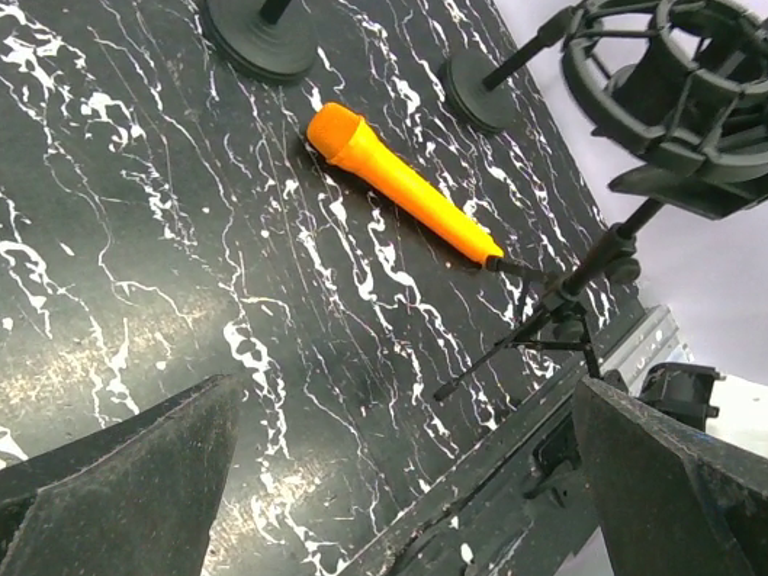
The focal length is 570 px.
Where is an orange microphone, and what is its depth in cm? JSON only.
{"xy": [341, 135], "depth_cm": 48.5}
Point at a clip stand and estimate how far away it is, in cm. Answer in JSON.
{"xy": [264, 34], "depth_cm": 49.3}
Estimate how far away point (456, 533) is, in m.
0.503
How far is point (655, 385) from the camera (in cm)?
55.8
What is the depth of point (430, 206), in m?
0.544
